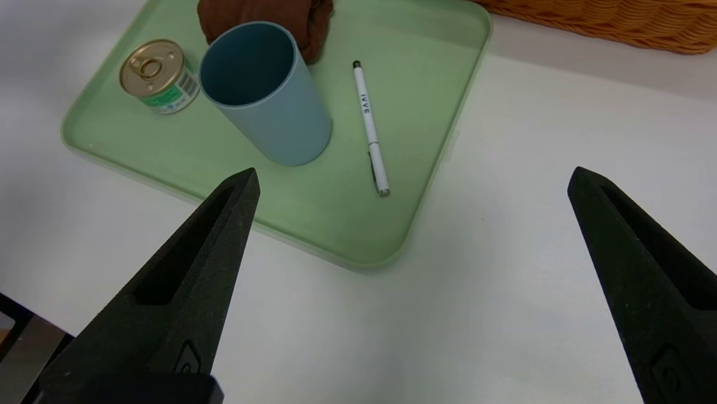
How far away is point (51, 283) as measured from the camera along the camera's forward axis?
377 mm

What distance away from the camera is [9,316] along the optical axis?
491 mm

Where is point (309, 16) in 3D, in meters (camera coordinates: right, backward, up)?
(-0.044, -0.366, 0.167)

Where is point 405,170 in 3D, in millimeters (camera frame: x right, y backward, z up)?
(40, -337, 26)

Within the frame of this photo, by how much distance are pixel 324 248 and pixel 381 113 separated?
0.129 metres

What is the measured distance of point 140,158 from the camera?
402 millimetres

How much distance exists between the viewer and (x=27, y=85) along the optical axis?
475mm

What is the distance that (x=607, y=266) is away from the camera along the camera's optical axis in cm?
9.7

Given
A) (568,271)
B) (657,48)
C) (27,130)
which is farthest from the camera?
(27,130)

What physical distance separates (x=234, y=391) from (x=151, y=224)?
0.167 metres

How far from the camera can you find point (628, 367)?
257 mm

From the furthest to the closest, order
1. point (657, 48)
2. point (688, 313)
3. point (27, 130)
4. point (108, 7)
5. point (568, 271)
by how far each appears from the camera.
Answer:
1. point (108, 7)
2. point (27, 130)
3. point (657, 48)
4. point (568, 271)
5. point (688, 313)

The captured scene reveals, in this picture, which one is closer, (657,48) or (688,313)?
(688,313)

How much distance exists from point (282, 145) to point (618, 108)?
0.273m

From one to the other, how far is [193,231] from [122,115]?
0.402 meters

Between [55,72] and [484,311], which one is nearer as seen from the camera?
[484,311]

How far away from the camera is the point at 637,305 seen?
83mm

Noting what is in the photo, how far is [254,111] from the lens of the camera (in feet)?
0.875

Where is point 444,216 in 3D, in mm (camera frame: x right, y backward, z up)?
(68, -319, -11)

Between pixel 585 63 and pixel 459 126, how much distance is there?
123 millimetres

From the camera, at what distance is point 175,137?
402mm

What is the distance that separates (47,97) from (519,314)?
52.9 cm
